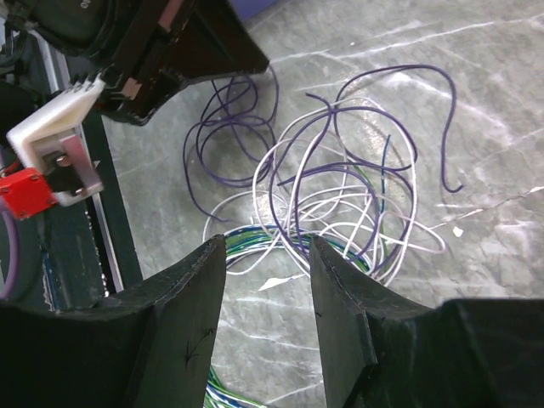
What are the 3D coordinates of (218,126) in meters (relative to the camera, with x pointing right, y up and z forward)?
(-0.053, 0.067, 0.294)

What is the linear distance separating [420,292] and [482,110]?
0.447ft

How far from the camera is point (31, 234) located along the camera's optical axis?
13.29 inches

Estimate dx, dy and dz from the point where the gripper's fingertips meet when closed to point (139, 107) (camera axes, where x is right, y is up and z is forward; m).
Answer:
(-0.073, 0.072, 0.039)

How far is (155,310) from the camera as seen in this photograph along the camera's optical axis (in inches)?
2.69

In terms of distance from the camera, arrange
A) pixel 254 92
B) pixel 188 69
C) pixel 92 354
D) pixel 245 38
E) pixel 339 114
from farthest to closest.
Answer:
1. pixel 254 92
2. pixel 339 114
3. pixel 245 38
4. pixel 188 69
5. pixel 92 354

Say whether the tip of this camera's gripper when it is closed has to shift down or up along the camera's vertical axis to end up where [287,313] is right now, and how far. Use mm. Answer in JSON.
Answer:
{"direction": "down", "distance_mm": 67}

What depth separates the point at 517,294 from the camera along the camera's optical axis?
216 millimetres

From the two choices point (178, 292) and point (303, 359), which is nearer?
point (178, 292)

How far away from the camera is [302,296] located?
10.09 inches

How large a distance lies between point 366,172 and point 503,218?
96 mm

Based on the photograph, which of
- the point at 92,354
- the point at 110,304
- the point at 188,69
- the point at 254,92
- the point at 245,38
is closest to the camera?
the point at 92,354

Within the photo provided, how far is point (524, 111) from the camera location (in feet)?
0.741

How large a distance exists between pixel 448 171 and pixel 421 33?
0.108 m

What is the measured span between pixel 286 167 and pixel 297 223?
46 mm

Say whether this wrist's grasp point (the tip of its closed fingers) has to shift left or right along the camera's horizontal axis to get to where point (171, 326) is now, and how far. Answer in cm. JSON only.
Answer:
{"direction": "left", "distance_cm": 1.9}

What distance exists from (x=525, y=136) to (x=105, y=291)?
362 millimetres

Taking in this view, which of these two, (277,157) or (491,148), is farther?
(277,157)

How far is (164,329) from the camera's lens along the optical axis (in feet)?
0.238

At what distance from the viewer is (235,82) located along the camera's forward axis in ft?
0.960

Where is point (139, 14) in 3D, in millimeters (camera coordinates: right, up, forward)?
(-70, 94, 166)

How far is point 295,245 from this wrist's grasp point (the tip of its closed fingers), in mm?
112

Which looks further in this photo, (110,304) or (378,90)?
(378,90)

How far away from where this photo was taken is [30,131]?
6.45 inches

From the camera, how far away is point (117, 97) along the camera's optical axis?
0.585ft

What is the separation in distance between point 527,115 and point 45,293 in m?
0.438

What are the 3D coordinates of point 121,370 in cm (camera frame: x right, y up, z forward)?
(-2.7, -2.9, 5.8)
